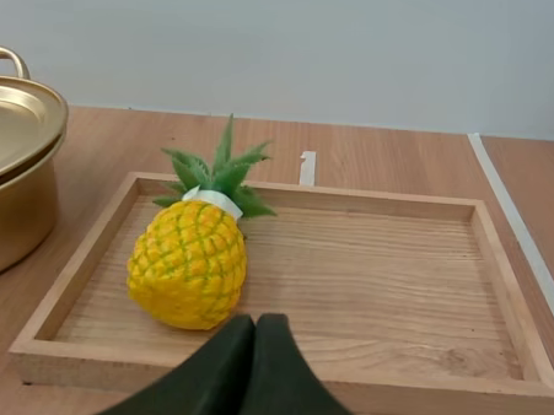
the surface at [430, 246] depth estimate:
32.3 cm
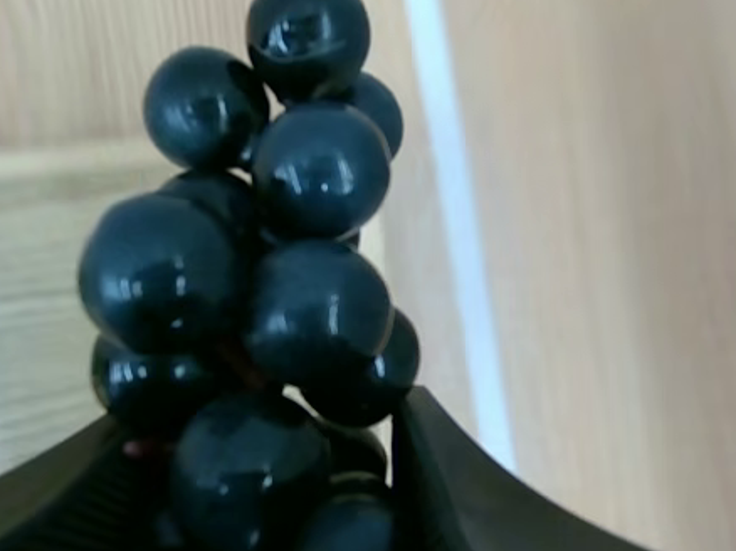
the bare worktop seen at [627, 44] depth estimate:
25.8 cm
